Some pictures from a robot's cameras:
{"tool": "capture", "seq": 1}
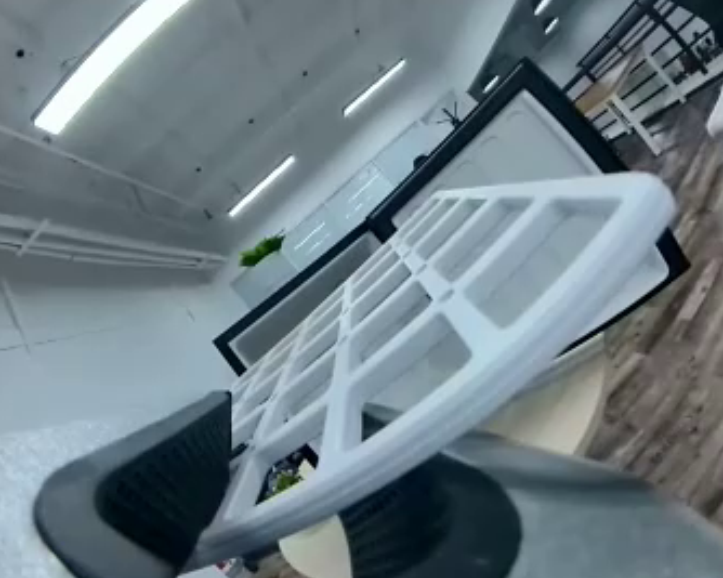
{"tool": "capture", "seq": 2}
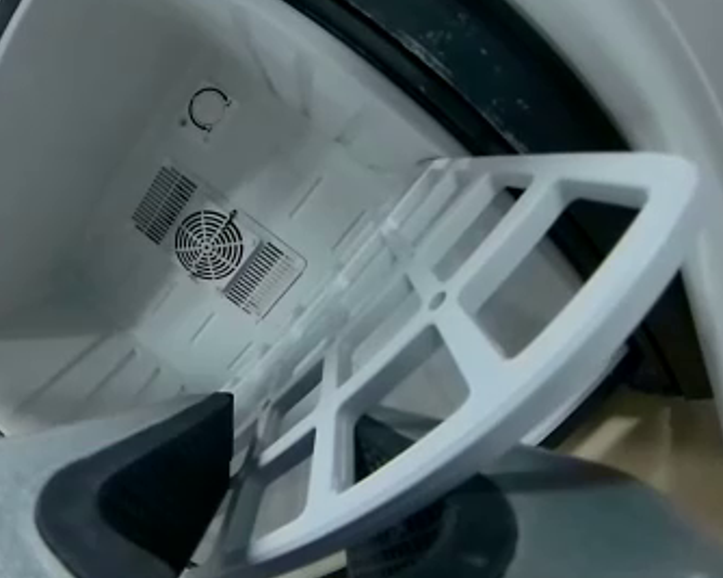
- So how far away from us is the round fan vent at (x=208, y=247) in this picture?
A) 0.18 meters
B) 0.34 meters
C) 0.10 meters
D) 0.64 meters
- B
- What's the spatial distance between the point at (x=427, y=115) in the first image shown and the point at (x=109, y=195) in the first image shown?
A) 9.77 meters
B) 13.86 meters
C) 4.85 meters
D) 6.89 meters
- C
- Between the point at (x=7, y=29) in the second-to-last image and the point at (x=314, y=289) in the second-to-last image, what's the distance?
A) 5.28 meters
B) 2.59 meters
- B
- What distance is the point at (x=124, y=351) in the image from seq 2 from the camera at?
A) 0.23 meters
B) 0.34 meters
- B
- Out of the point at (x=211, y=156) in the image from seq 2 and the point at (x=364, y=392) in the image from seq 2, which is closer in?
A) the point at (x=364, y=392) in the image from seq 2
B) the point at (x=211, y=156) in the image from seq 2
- A
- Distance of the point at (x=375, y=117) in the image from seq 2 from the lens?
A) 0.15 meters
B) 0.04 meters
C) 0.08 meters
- A
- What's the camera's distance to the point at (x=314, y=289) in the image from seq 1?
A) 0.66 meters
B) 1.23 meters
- A
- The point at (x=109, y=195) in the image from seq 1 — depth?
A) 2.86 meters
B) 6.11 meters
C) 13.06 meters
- A
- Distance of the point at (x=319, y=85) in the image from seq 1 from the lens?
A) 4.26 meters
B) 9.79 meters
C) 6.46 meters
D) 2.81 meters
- A
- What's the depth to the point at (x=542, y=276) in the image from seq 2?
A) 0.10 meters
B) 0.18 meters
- B
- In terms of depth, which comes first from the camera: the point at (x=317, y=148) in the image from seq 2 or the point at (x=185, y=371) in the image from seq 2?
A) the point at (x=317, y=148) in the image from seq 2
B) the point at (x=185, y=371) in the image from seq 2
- A
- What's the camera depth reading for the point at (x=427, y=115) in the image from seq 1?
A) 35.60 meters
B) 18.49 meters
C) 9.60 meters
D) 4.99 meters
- D
